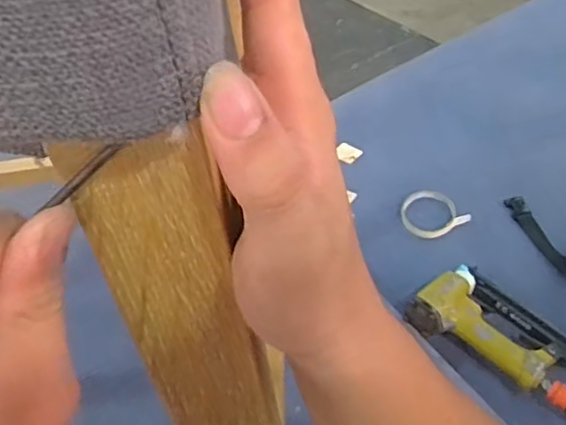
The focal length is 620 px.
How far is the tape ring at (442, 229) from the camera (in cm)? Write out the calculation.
Edges: (399, 215), (471, 215)
Physical size ≈ 11.2 cm
Size in the image = 471 - 399 = 72 px
Depth = focal length · physical size / size in the image = 620 · 11.2 / 72 = 96.4 cm
